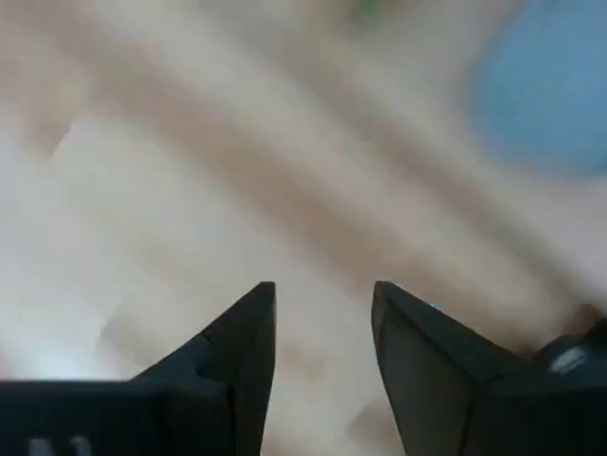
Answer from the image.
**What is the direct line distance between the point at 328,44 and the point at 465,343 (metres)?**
0.179 m.

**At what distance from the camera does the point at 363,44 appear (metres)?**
0.209 m.

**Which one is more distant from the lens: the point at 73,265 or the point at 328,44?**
The point at 73,265.

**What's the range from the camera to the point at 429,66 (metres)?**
0.209 m.

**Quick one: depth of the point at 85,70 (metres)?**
0.222 m.

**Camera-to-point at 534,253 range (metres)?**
0.223 m.

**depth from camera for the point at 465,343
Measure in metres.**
0.072 m.

